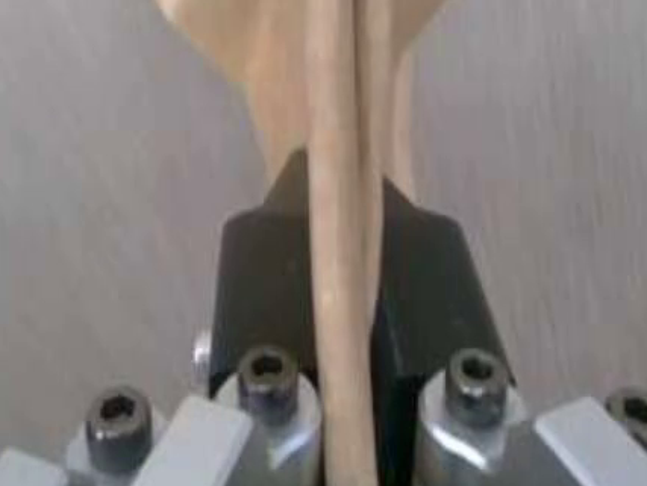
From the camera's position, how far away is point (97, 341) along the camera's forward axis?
0.725ft

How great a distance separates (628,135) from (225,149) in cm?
12.1

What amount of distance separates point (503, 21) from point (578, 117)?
3.2cm

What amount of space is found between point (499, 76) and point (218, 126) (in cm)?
8.8

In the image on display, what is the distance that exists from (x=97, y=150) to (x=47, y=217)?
2.2cm

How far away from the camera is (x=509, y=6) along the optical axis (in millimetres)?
235

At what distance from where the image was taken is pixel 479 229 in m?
0.224

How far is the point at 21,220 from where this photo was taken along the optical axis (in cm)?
22.8

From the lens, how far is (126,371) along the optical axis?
21.8cm

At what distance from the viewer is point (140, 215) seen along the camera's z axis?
227 millimetres

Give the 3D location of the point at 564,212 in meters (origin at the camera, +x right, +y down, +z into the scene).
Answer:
(0.070, -0.007, 0.223)

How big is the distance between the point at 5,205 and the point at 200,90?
69mm

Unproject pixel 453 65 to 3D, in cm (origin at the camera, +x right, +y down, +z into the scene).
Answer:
(4.0, -4.2, 23.4)

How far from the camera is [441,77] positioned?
0.234 m

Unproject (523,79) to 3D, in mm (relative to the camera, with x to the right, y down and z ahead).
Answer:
(61, -38, 230)

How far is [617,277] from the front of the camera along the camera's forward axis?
21.9 centimetres

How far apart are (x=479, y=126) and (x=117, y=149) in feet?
0.372

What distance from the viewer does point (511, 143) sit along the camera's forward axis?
22.8 centimetres
